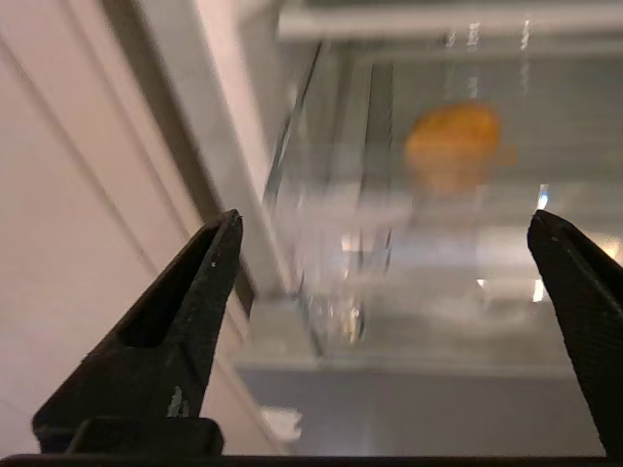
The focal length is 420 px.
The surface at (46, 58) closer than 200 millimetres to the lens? No.
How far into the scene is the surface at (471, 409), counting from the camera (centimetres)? The surface at (471, 409) sits about 33.9 centimetres away.
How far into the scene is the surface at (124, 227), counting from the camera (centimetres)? It's 36.9 centimetres away.
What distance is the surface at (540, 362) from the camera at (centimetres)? 29.2 centimetres from the camera.
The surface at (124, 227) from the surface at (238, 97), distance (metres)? Around 0.187 metres.
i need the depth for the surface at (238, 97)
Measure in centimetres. Looks like 24.1 centimetres.
